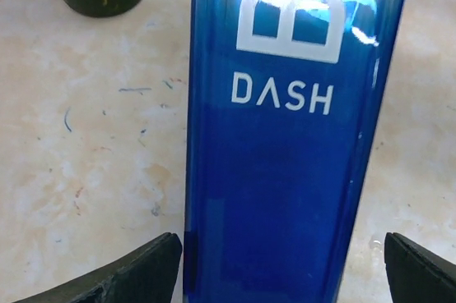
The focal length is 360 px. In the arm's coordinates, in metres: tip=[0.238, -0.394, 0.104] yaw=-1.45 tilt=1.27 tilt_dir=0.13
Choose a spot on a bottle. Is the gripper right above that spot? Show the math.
Bottle: at (290, 57)
Going straight down, the gripper lands at: (280, 243)
Error right in the picture ≈ 0.004 m
Error up in the picture ≈ 0.036 m
Picture right, in the arm's axes = (cos(yaw), sin(yaw)) = (cos(-1.45), sin(-1.45)) = (0.121, -0.993)
Picture up, in the arm's axes = (-sin(yaw), cos(yaw)) = (0.993, 0.121)
Move = error right × picture right + error up × picture up = 0.004 × (0.121, -0.993) + 0.036 × (0.993, 0.121) = (0.036, 0.000) m
New position = tip + move = (0.238, -0.394) + (0.036, 0.000) = (0.274, -0.394) m
Distance to move = √(0.036² + 0.000²) = 0.036 m
Lined up (within 0.02 m)? 0.036 ≥ 0.02, so no
